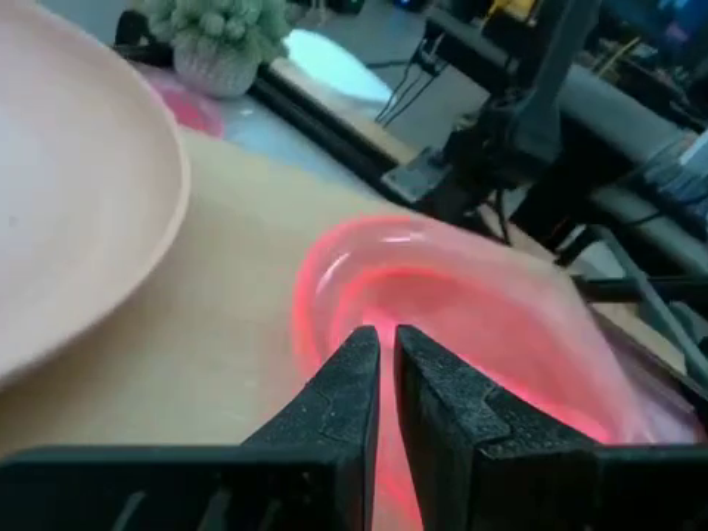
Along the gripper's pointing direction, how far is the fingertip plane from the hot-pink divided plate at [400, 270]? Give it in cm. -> Roughly 9.0 centimetres
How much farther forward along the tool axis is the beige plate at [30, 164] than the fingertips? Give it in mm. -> Roughly 66 millimetres
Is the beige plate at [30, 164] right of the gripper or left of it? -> Left
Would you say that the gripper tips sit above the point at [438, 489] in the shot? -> Yes
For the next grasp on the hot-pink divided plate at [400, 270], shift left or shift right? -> Right
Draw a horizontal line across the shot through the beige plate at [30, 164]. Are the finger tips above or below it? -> Below
